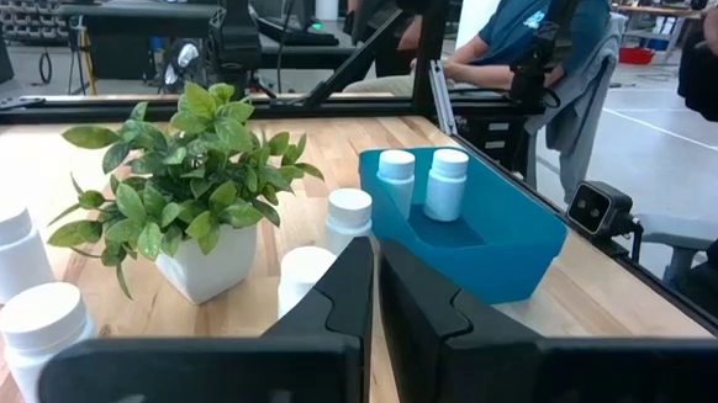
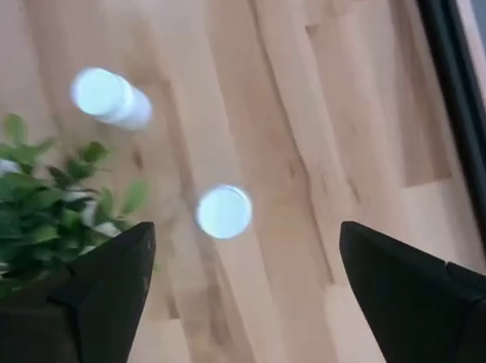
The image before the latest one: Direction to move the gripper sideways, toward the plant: left.
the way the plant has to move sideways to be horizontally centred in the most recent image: right.
